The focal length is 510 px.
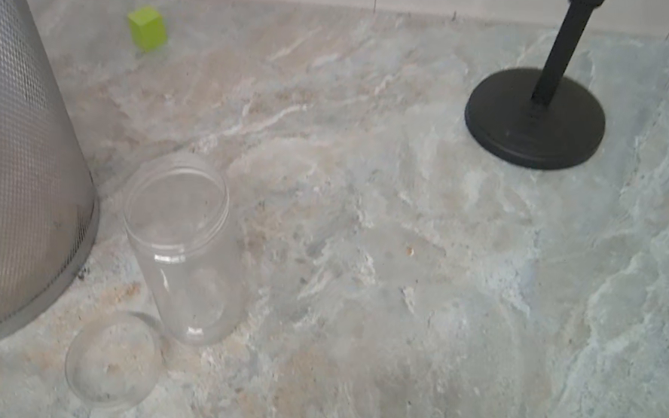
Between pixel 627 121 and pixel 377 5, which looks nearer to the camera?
pixel 627 121

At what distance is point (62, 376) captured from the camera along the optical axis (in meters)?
0.33

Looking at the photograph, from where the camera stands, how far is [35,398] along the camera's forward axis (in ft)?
1.05

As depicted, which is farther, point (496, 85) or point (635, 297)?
point (496, 85)

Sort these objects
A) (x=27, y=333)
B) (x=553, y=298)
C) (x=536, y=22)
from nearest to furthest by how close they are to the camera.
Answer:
(x=27, y=333), (x=553, y=298), (x=536, y=22)

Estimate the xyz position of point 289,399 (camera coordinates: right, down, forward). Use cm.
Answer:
(-3.2, 12.1, 33.6)

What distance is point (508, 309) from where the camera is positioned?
1.275ft

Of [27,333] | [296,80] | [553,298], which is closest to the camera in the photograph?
[27,333]

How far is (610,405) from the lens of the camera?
0.35 meters

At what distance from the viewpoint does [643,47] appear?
579 millimetres

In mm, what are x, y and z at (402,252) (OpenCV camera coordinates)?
(50, 34, 412)

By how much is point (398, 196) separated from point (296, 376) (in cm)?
17.3

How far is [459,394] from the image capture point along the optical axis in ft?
1.14

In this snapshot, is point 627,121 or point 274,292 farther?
point 627,121

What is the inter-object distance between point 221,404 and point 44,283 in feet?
0.52

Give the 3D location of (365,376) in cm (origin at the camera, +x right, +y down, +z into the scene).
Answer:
(1.9, 10.9, 35.0)

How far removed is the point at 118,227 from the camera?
0.41 metres

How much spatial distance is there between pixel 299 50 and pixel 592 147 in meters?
0.29

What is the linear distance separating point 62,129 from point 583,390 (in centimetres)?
39.4

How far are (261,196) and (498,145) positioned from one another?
21.2 cm

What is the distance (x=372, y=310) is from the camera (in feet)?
1.25

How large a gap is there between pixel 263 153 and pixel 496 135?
0.21m

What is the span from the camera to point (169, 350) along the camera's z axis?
0.35 meters
